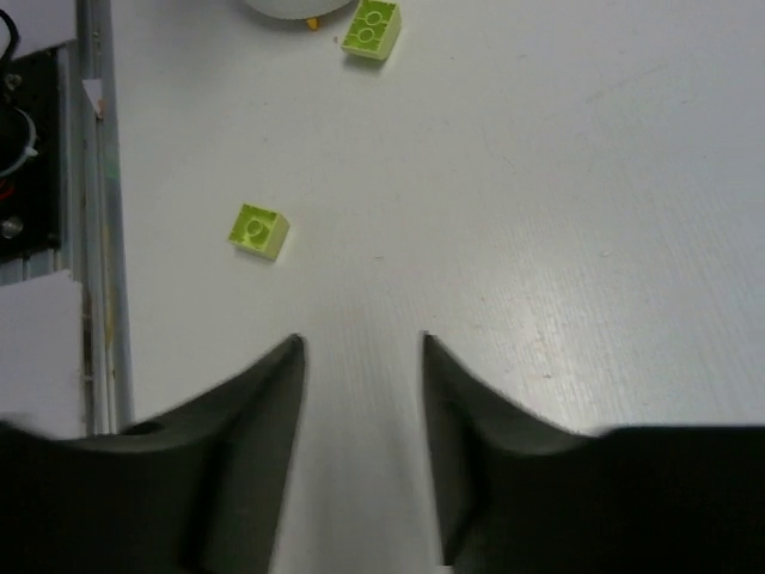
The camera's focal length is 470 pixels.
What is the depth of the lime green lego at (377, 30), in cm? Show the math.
Actual size: about 3.7 cm
Opposite edges: (353, 20), (396, 38)
Size in pixels = sqrt((396 - 353)^2 + (38 - 20)^2) = 47 px
Distance from the camera = focal length * actual size / size in pixels = 470 * 3.7 / 47 = 37.0 cm
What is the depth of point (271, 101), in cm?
38.9
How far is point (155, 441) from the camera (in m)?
0.07
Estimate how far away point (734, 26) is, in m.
0.33
